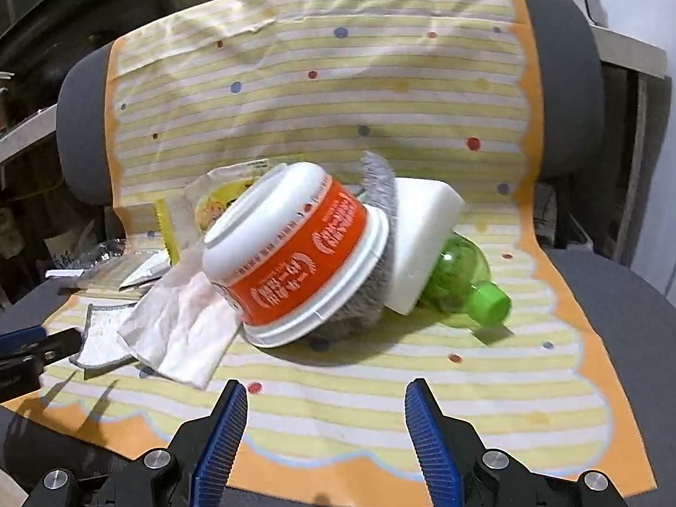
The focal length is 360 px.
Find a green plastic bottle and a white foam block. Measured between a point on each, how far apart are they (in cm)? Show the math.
Green plastic bottle: pixel (466, 280), depth ≈ 27.0 cm
White foam block: pixel (423, 245), depth ≈ 25.5 cm
Difference in the image plane ≈ 4.6 cm
Depth difference = 27.0 − 25.5 = 1.5 cm
Straight-line distance = √(difference in the image plane² + depth difference²) = √(4.6² + 1.5²) = 4.8 cm
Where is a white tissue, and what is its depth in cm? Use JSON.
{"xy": [180, 328], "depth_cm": 28.1}
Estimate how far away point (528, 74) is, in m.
0.304
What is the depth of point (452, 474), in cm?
7.2
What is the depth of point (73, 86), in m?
0.420
